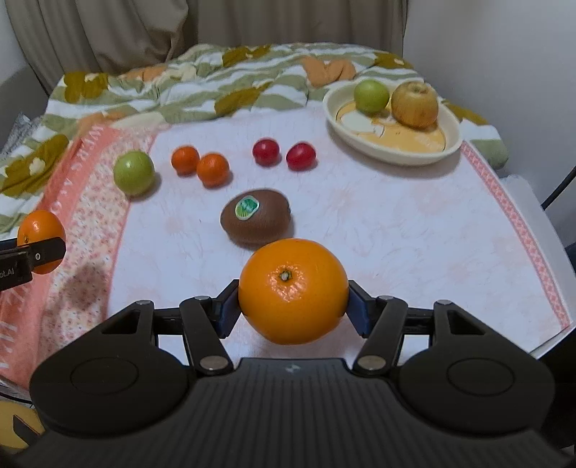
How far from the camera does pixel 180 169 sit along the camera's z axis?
11.80 inches

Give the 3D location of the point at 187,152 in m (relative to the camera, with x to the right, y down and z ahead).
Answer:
(-0.124, -0.083, 0.297)

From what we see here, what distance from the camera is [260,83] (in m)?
0.819

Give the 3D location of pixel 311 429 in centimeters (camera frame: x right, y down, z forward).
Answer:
(0.4, 3.7, 3.7)

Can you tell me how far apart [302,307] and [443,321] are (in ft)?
0.183

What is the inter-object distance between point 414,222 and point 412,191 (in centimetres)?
4.4

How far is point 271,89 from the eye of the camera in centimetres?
71.9

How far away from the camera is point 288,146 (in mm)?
332

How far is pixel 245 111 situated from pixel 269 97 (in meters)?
0.080

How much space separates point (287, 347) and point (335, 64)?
96.6 cm

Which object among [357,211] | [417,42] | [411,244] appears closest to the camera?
[411,244]

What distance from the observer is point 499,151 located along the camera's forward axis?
491 mm

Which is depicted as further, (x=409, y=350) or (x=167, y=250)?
(x=167, y=250)

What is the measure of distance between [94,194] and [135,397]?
0.368 metres

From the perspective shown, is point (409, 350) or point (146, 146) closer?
point (409, 350)

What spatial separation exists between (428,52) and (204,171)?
1.218m

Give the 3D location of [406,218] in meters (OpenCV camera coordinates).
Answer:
(0.118, -0.003, 0.259)

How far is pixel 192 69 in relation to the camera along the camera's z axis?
3.055ft

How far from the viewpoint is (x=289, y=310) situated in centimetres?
10.6

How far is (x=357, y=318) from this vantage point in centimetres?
10.7

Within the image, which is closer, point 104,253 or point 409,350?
point 409,350

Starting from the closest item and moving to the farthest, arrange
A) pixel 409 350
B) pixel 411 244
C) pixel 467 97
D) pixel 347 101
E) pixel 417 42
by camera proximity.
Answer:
pixel 409 350 → pixel 411 244 → pixel 347 101 → pixel 467 97 → pixel 417 42

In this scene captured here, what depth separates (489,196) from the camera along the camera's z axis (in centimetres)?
27.1
